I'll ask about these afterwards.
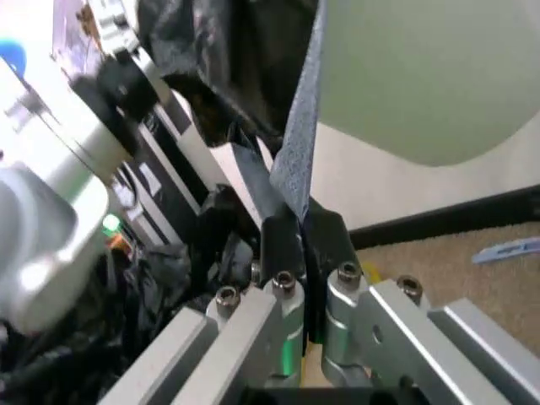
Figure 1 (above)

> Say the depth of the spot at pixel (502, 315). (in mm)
That's 416 mm.
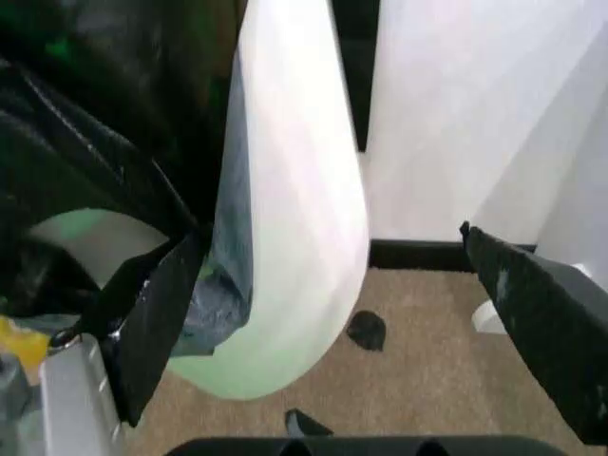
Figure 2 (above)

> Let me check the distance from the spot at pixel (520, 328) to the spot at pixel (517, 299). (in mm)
Roughly 6 mm in a straight line.
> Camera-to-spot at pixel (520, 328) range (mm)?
Estimated at 93 mm.
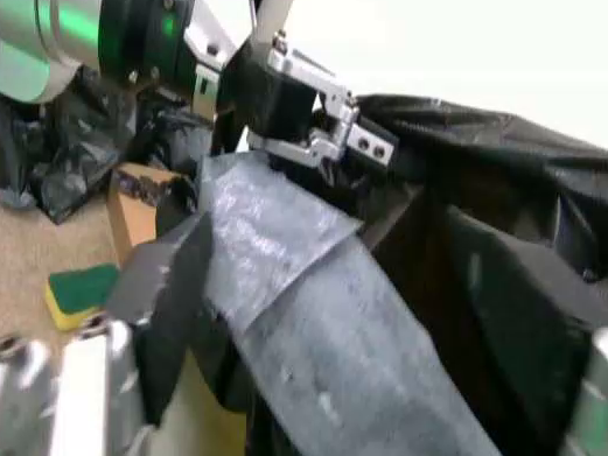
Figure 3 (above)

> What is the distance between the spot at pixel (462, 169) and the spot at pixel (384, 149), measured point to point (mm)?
About 43 mm.
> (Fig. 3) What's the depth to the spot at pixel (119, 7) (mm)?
177 mm or so.
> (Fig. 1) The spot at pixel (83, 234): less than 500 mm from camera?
yes
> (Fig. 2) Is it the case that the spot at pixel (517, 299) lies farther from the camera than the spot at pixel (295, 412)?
no
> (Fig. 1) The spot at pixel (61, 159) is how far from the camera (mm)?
Maybe 216 mm.
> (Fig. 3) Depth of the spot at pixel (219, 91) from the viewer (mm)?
About 197 mm from the camera.
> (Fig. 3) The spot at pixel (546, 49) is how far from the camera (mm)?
Its depth is about 439 mm.
